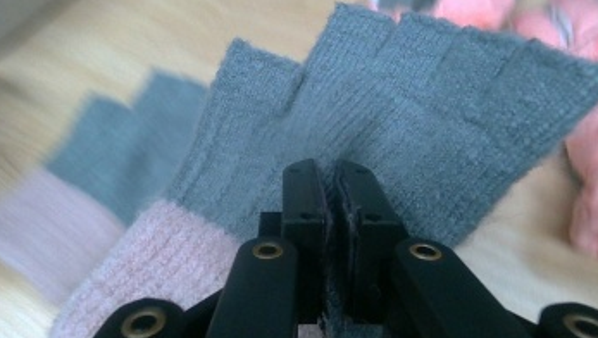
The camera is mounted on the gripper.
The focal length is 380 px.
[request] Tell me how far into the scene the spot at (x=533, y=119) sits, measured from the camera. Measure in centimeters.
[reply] 10.1cm
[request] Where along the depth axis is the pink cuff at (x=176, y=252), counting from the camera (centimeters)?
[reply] 15.1cm
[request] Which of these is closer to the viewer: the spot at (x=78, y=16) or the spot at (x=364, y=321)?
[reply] The spot at (x=364, y=321)
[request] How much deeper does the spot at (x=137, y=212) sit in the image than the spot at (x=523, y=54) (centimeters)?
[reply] 10.3cm
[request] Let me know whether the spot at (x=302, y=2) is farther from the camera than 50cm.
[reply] No
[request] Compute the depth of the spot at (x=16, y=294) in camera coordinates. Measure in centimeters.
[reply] 20.0cm
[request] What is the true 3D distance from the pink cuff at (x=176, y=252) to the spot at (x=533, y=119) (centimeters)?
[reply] 13.2cm
